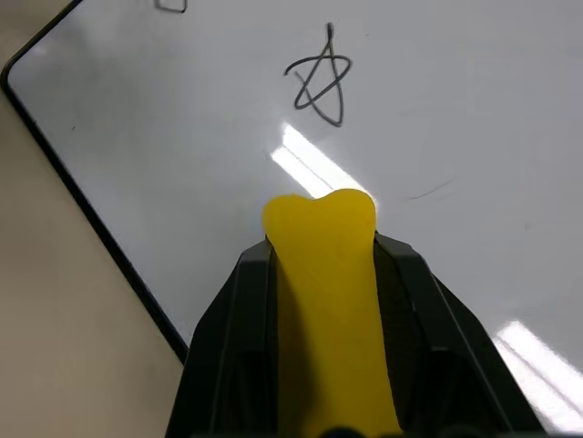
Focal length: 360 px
Operator: Who's closer to the camera, the star @ 318,87 or point 282,362?
Robot: Point 282,362
Operator: what depth is point 139,253 at
Robot: Approx. 14.1 centimeters
Operator: Distance of point 274,285 from the lens?
Robot: Approx. 8.1 centimeters
Operator: How far is point 56,23 from where the picture was taken?
Robot: Approx. 18.7 centimeters
Operator: What's the distance from my viewpoint to point 309,379?
Robot: Approx. 8.2 centimeters
Operator: Which is further into the scene, point 377,294 or point 475,356?
Robot: Point 377,294
Operator: Give the 3D distance separating point 309,379 and the star @ 318,87.
Robot: Approx. 10.9 centimeters
Operator: Distance of point 377,294 relative to point 56,23?
Robot: Approx. 21.2 centimeters
